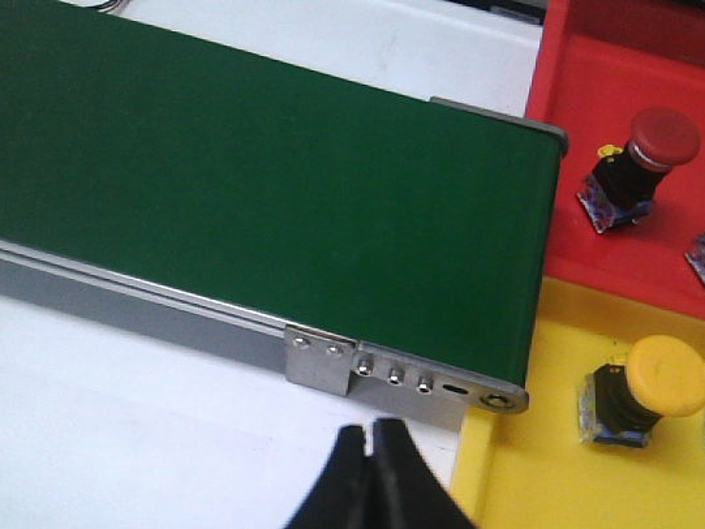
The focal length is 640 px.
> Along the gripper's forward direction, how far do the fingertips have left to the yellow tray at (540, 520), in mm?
166 mm
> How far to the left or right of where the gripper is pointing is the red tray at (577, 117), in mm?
142 mm right
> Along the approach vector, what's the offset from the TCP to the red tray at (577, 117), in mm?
368 mm
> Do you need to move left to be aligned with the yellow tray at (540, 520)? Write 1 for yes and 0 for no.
0
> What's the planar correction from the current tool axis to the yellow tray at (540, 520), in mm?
83 mm right and 146 mm down
